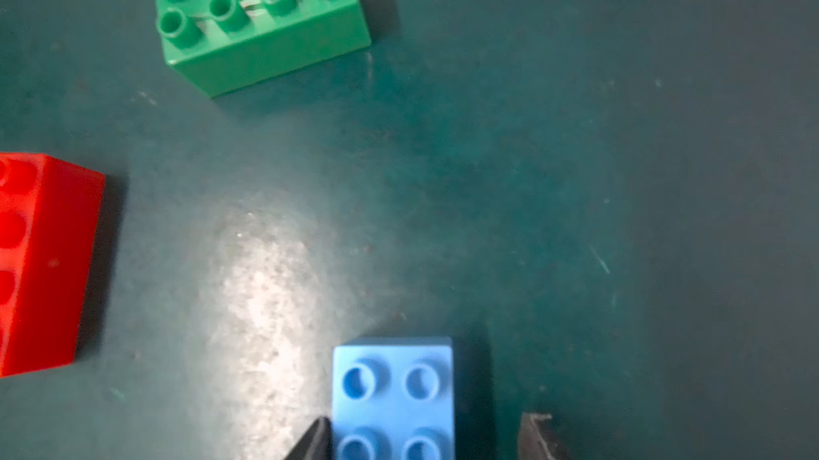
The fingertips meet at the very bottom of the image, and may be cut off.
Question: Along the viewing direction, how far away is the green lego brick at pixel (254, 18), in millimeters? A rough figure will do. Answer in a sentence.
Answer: From the lens, the green lego brick at pixel (254, 18) is about 108 millimetres away.

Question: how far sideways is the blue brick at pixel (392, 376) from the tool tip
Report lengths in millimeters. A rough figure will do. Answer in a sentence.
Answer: To line the gripper up with the blue brick at pixel (392, 376), it needs to move 6 millimetres to the left.

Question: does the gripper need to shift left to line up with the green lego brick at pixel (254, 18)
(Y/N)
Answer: Y

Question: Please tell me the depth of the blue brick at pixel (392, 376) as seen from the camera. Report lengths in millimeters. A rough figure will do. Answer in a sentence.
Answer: Looking through the camera, the blue brick at pixel (392, 376) is about 88 millimetres away.

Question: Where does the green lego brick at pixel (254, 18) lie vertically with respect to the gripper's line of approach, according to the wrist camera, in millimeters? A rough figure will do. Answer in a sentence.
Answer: In the eye-in-hand camera, the up/down gap between the gripper's aim and the green lego brick at pixel (254, 18) is 103 millimetres up.

